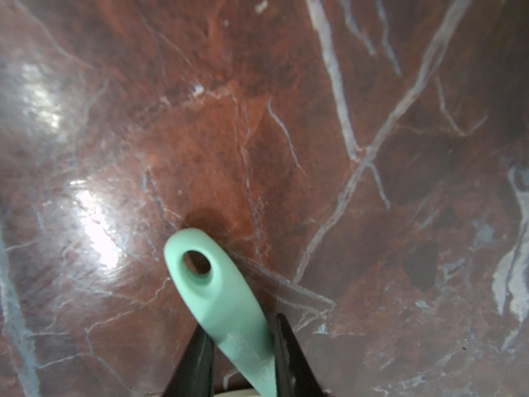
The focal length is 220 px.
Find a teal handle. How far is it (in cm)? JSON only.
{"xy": [218, 296], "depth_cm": 7.7}
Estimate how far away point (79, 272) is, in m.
0.080
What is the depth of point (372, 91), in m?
0.063
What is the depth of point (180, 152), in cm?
6.5
